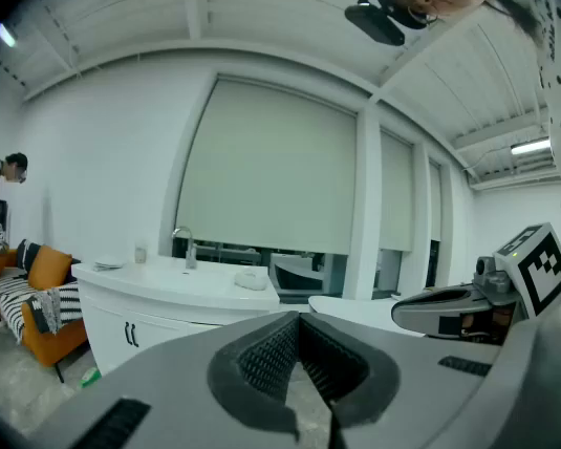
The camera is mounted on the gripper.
depth at the curved tap - 88 cm
camera depth of the point at [278, 90] - 135 cm
viewer distance to the point at [290, 107] - 136 cm
